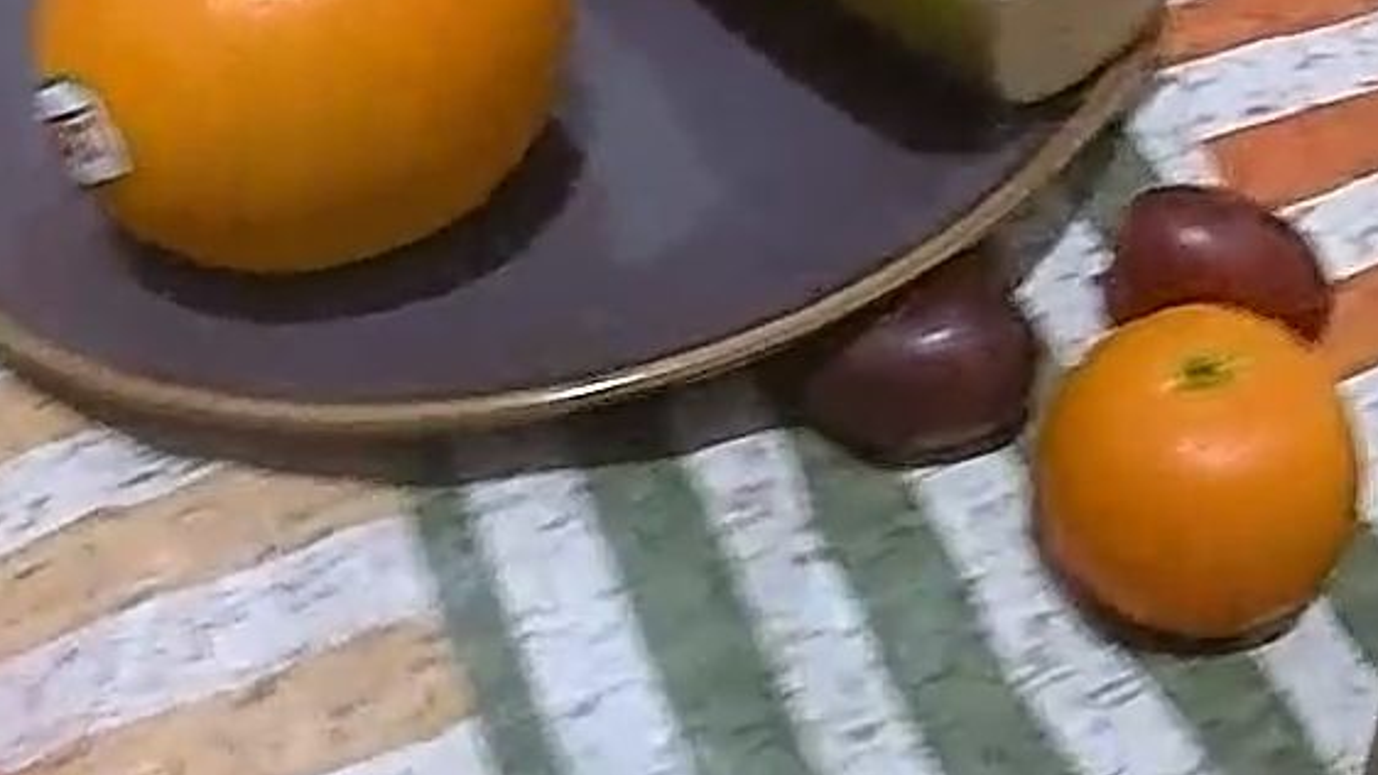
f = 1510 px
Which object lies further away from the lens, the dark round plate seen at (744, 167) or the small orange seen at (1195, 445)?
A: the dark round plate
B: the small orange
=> A
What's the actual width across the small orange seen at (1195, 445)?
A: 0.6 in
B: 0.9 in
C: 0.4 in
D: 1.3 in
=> D
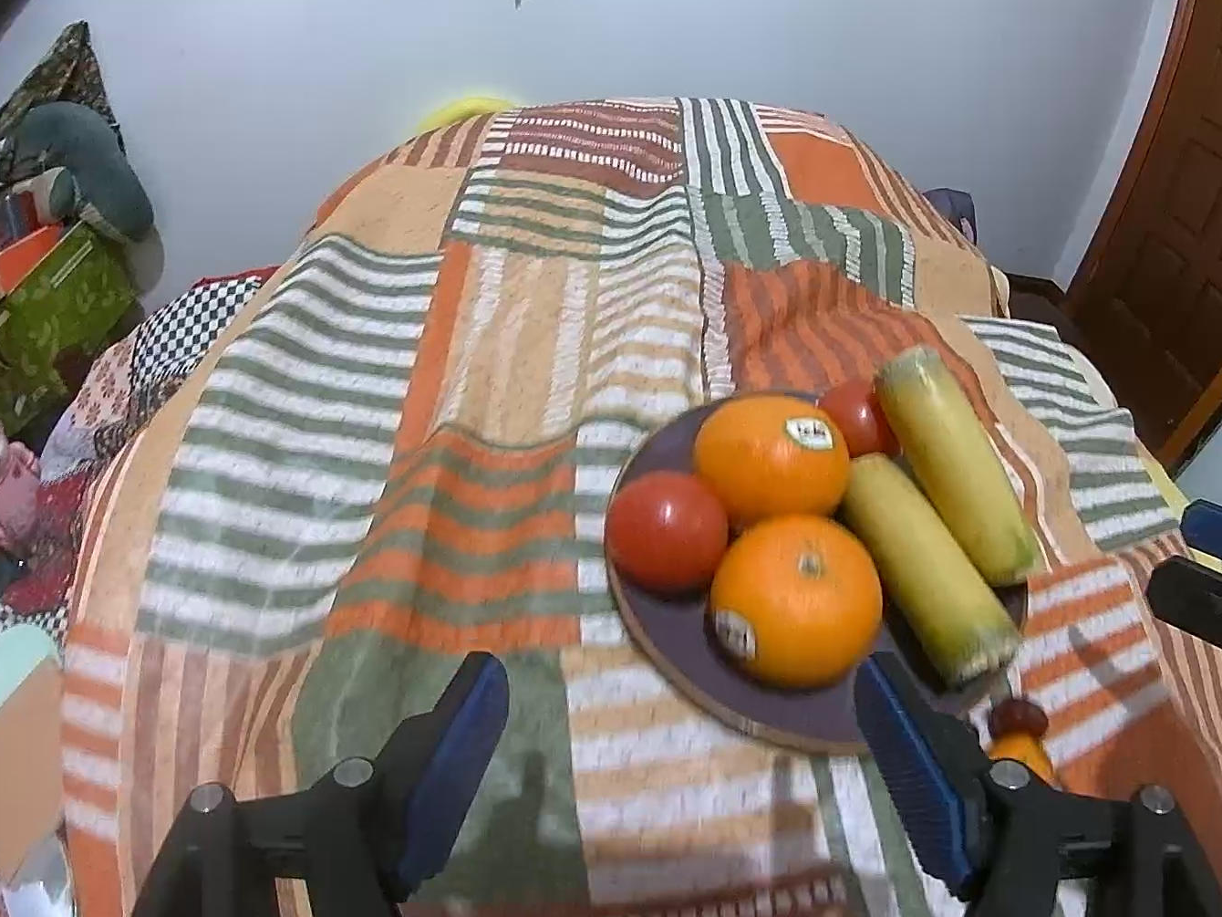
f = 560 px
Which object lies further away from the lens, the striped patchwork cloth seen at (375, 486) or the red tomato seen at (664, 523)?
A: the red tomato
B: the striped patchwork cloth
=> B
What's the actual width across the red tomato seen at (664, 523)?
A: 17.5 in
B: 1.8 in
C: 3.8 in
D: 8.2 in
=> B
